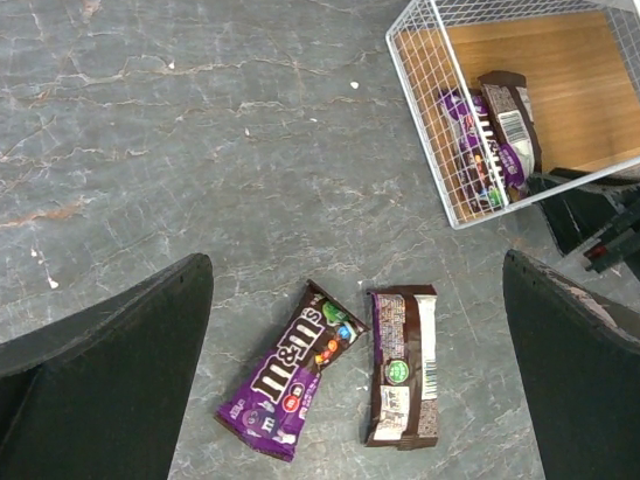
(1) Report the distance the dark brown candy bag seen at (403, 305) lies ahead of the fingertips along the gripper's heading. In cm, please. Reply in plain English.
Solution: Around 11.5 centimeters to go.
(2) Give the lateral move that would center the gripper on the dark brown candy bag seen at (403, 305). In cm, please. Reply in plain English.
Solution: Close to 3.7 centimeters to the right.
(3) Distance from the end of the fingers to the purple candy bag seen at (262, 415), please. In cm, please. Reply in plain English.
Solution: Something like 24.6 centimeters.
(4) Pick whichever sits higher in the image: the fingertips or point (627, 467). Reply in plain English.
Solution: In the image, the fingertips appear higher than point (627, 467).
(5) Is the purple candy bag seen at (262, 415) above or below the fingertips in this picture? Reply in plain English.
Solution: In the picture, the purple candy bag seen at (262, 415) is below the fingertips.
